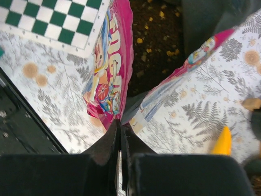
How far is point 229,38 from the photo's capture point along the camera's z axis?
473 millimetres

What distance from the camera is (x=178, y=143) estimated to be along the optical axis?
0.453 m

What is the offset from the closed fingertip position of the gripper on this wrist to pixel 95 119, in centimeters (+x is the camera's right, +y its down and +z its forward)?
(-7.9, 3.4, 29.3)

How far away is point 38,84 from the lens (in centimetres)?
44.0

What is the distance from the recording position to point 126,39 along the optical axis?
15.5 centimetres

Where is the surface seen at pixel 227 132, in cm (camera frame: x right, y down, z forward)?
(22.7, 8.0, 42.2)

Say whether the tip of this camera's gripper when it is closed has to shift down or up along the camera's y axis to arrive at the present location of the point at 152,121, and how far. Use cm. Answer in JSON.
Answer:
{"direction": "down", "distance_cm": 3.9}

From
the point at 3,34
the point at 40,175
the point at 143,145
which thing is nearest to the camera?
the point at 40,175

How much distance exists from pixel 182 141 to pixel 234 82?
0.202 meters

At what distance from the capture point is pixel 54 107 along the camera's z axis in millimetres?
440

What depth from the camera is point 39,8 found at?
448mm

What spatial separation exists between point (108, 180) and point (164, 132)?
1.364ft

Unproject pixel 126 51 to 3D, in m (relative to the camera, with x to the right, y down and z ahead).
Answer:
(-0.004, -0.041, 0.156)

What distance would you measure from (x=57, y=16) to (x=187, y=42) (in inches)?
13.22

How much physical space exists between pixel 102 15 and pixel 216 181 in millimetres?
490

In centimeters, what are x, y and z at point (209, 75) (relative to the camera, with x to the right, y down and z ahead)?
(20.4, -5.8, 46.6)

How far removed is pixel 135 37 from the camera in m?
0.446

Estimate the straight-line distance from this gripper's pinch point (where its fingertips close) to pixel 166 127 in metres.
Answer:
0.325

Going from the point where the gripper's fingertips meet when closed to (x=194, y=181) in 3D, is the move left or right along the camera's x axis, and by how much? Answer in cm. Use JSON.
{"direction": "right", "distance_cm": 2.0}

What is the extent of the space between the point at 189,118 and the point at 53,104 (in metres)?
0.349

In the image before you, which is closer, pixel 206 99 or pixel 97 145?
pixel 97 145

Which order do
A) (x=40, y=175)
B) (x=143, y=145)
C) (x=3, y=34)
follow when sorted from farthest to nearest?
(x=3, y=34) > (x=143, y=145) > (x=40, y=175)

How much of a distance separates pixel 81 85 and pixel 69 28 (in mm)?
153

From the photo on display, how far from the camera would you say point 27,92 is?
43.8 centimetres

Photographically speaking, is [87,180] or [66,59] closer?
[87,180]

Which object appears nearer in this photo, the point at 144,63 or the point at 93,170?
the point at 93,170

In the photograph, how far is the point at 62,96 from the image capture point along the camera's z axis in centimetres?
44.3
